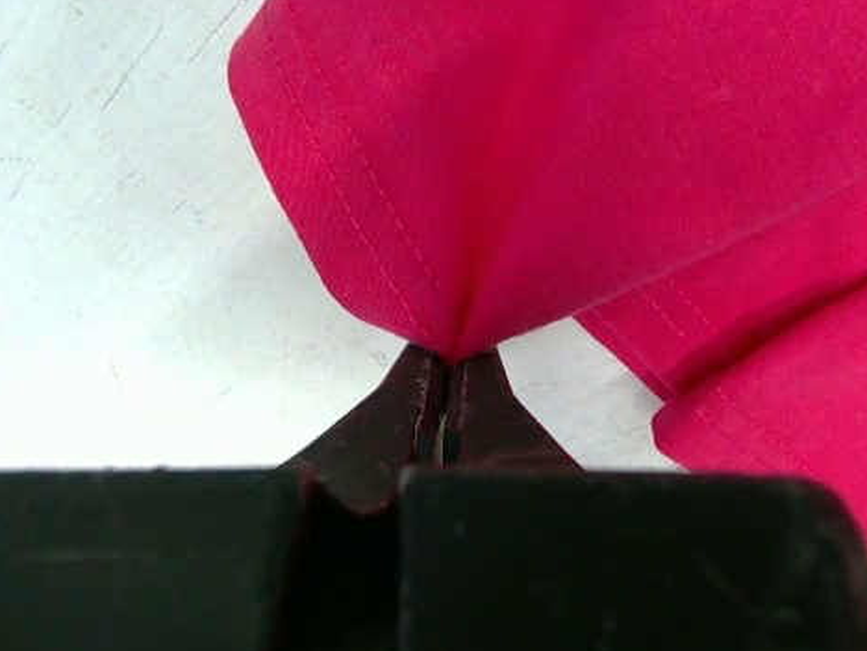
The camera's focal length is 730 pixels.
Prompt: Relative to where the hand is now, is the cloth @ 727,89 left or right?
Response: That's right.

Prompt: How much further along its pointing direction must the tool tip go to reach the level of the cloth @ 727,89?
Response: Close to 0.7 in.

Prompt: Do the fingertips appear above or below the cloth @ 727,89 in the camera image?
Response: The fingertips appear below the cloth @ 727,89 in the camera image.

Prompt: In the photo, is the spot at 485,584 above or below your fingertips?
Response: In the photo, the spot at 485,584 is below the fingertips.

